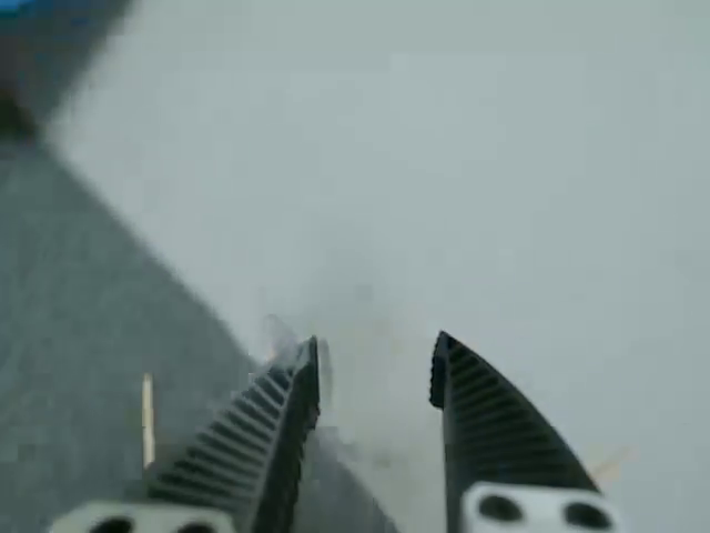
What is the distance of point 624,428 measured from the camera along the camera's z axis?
1.185 feet

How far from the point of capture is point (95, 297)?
1.235 ft

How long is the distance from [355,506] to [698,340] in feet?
0.998

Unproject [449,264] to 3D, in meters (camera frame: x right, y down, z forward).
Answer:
(0.068, -0.003, 0.352)

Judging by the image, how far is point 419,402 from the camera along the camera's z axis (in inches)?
15.98

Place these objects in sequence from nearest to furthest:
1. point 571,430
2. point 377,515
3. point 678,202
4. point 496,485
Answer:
point 496,485, point 678,202, point 571,430, point 377,515

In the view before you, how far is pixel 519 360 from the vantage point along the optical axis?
36.5 cm

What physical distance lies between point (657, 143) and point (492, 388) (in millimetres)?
248

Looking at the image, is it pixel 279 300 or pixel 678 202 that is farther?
pixel 279 300

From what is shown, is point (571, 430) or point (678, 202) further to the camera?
point (571, 430)

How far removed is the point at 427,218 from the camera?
343mm

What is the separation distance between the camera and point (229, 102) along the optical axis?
348mm

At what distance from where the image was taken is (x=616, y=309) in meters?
0.331

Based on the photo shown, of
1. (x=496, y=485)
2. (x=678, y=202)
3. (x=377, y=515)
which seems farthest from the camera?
(x=377, y=515)

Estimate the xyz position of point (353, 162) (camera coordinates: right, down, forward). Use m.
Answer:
(0.000, -0.073, 0.342)

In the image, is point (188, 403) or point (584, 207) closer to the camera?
point (584, 207)

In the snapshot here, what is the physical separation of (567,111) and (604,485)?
281mm

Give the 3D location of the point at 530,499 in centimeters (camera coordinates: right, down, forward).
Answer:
(2.6, 3.4, 7.4)

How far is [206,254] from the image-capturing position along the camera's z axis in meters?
0.406

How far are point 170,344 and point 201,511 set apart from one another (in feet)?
1.145

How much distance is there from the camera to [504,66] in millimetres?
294

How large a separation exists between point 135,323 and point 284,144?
180 mm

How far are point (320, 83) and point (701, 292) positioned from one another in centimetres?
27.4
